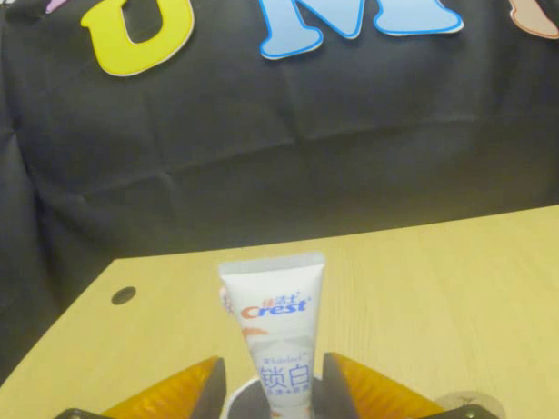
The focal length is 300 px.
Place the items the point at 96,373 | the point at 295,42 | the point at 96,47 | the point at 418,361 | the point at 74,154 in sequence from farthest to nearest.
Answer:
the point at 74,154 > the point at 96,47 > the point at 295,42 > the point at 96,373 > the point at 418,361

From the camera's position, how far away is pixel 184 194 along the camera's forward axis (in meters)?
0.599

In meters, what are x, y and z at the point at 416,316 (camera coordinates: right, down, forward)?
(0.155, 0.132, 0.278)

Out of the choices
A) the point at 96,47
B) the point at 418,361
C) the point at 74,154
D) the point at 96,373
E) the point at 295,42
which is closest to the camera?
the point at 418,361

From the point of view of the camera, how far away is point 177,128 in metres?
0.546

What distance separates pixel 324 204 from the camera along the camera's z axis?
0.544 metres

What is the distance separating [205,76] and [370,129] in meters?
0.325

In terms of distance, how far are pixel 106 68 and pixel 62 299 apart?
705 mm

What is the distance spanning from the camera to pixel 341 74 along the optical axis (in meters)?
0.444

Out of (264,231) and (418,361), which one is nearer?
(418,361)

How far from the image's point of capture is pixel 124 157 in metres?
0.590

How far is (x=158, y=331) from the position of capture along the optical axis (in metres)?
0.337

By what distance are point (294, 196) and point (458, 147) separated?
0.325 m

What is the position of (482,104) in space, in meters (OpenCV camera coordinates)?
(0.352, -0.219, 0.387)

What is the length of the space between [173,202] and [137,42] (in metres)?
0.432

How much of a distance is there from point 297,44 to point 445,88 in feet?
0.880

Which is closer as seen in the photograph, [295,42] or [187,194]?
[295,42]

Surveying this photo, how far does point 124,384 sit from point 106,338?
114 millimetres

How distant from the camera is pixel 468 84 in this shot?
381 millimetres

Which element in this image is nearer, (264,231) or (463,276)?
(463,276)

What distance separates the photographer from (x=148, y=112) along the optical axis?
1.778ft

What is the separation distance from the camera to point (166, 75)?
506mm

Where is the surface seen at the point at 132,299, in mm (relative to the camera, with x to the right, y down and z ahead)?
(-250, 169, 426)
